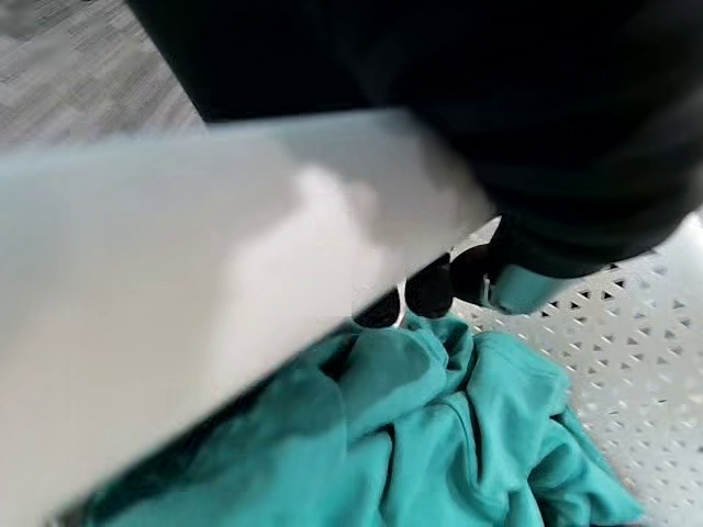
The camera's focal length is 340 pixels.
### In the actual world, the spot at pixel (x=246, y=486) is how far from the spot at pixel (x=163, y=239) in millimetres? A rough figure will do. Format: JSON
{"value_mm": 83}

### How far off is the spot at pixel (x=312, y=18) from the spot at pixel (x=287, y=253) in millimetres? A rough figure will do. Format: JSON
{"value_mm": 36}

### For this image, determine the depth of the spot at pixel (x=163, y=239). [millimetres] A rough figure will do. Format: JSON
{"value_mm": 41}

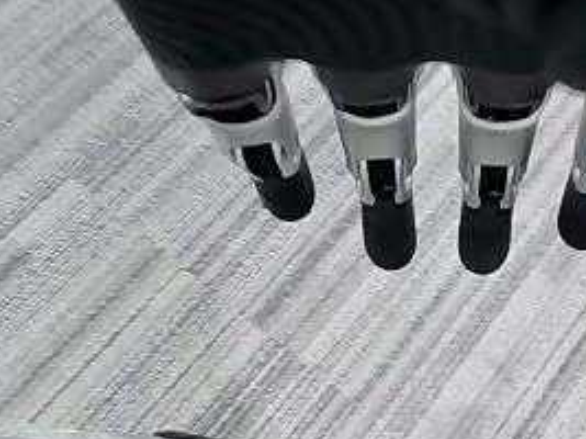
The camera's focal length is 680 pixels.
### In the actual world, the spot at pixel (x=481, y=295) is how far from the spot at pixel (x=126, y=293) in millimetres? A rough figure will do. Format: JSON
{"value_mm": 303}

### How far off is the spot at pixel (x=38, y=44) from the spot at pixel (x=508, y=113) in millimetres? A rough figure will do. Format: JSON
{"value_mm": 577}

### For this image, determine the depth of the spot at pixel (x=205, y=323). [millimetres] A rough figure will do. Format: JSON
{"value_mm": 600}

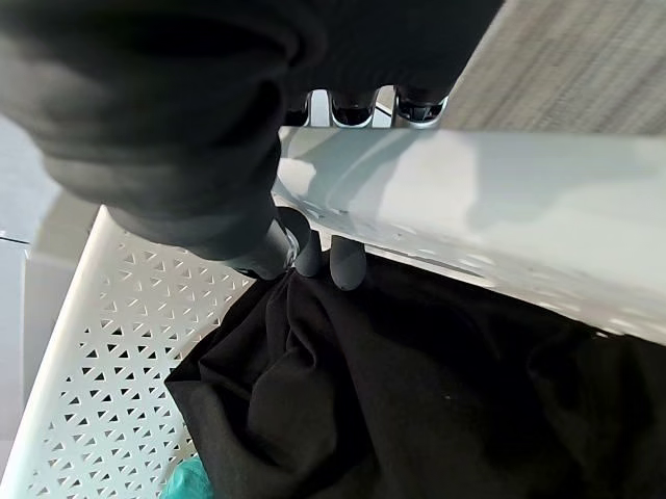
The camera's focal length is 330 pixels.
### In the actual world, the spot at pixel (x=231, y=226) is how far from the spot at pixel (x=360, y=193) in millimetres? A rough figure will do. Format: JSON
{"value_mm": 38}

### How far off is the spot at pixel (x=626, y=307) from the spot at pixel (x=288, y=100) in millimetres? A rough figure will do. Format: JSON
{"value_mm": 93}

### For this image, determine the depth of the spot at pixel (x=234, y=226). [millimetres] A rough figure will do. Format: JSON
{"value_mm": 80}

